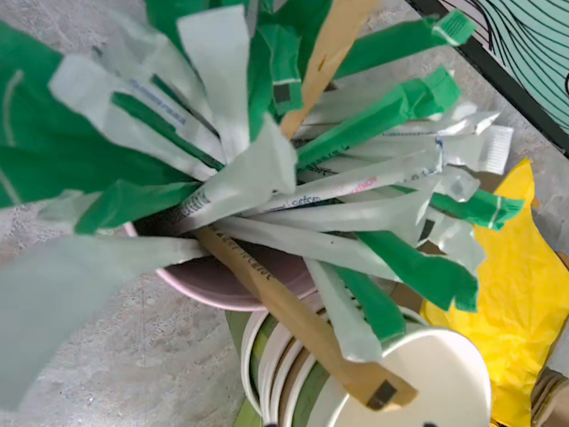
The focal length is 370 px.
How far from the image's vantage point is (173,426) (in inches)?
12.39

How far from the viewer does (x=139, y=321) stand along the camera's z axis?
0.299 m

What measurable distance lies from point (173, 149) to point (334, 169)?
76mm

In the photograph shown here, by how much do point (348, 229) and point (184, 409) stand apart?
0.236m

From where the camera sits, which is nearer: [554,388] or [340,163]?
[340,163]

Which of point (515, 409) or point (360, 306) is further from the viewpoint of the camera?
point (515, 409)

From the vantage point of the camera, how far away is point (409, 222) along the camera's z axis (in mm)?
135

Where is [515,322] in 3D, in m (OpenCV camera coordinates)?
(0.269, 0.119, 0.392)

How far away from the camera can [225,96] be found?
10.0 cm

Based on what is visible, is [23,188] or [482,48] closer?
[23,188]

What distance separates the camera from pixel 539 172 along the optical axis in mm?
446

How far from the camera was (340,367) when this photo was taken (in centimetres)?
13.0

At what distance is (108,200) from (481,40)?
1.478ft

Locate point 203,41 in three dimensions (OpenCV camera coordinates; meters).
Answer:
(-0.017, -0.036, 0.089)

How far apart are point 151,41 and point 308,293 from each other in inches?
4.54

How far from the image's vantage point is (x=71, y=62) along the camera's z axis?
86 millimetres

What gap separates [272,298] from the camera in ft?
0.526

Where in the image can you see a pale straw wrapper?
(14,311)
